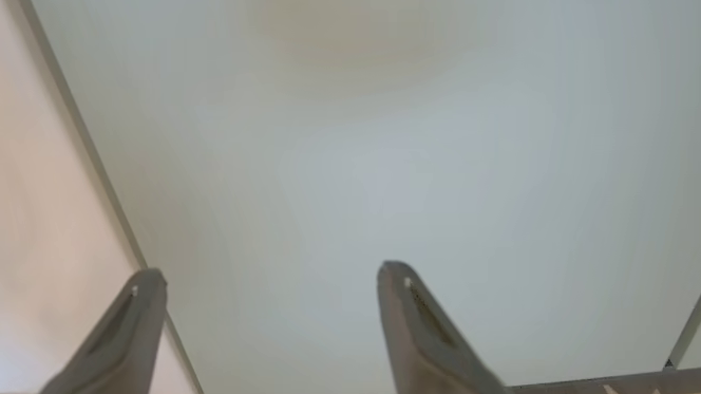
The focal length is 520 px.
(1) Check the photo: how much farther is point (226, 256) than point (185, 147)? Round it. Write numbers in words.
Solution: Six centimetres.
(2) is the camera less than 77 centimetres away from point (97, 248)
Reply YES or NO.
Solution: YES.
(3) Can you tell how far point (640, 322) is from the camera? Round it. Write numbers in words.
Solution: Forty-five centimetres.
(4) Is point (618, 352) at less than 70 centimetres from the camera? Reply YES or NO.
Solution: YES.
